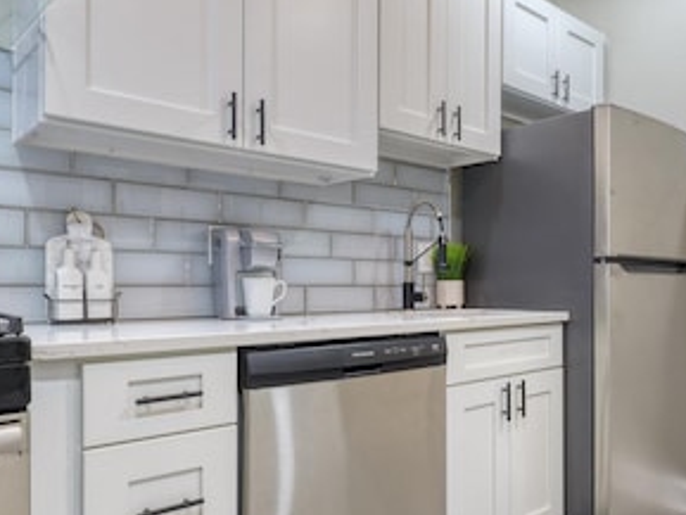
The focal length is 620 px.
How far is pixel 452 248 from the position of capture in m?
2.68

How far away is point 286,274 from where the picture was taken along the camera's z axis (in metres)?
2.40

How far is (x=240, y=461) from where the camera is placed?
158 centimetres

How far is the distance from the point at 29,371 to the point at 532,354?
1.56 m

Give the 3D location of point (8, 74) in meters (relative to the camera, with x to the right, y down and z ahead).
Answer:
(-0.84, -0.48, 1.96)

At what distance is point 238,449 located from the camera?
62.2 inches

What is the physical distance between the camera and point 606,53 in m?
3.06

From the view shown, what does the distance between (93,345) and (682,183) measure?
227 centimetres

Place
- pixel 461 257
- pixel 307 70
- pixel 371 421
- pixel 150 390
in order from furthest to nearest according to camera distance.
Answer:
pixel 461 257, pixel 307 70, pixel 371 421, pixel 150 390

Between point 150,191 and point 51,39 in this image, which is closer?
point 51,39

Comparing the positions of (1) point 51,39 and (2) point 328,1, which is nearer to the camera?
(1) point 51,39

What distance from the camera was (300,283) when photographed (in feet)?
7.98

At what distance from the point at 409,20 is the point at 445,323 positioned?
117cm

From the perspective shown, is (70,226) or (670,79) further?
(670,79)

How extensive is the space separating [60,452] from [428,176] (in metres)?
1.87

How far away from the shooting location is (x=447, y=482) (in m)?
1.93

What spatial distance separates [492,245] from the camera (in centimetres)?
265

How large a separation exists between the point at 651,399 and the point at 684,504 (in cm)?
56

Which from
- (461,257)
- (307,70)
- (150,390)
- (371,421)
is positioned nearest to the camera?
(150,390)

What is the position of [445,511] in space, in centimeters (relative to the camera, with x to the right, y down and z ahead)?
(33, 81, 191)

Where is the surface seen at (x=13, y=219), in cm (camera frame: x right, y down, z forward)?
(-83, -9, 194)

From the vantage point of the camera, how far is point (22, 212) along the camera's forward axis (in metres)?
1.96

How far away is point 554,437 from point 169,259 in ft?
4.92
